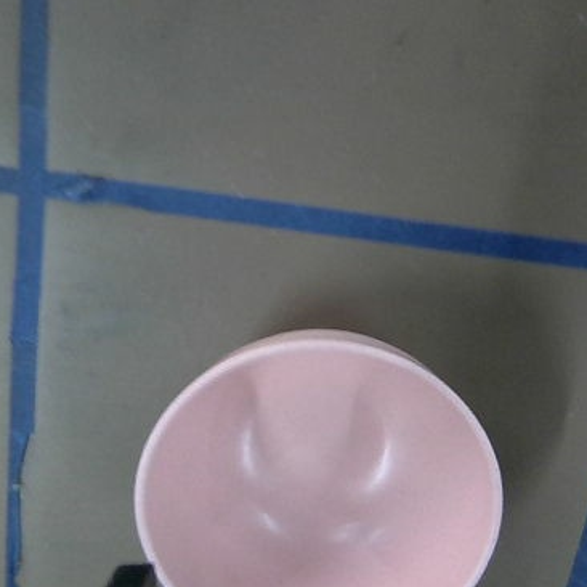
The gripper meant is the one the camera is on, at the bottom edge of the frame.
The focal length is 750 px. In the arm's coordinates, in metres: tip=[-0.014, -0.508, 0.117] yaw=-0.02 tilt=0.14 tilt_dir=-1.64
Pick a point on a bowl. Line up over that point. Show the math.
Bowl: pixel (318, 485)
Where the gripper would land: (360, 383)
Offset right in the image ≈ -0.017 m
Offset up in the image ≈ -0.044 m
Image right, in the arm's axes = (cos(yaw), sin(yaw)) = (cos(-0.02), sin(-0.02)) = (1.000, -0.020)
Image up, in the arm's axes = (-sin(yaw), cos(yaw)) = (0.020, 1.000)
Move = offset right × image right + offset up × image up = -0.017 × (1.000, -0.020) + (-0.044) × (0.020, 1.000) = (-0.018, -0.044) m
Target = tip + move = (-0.014, -0.508) + (-0.018, -0.044) = (-0.032, -0.552) m
Length of the move = √((-0.018)² + (-0.044)²) = 0.048 m
Lined up before moving (within 0.02 m)? 0.048 ≥ 0.02, so no
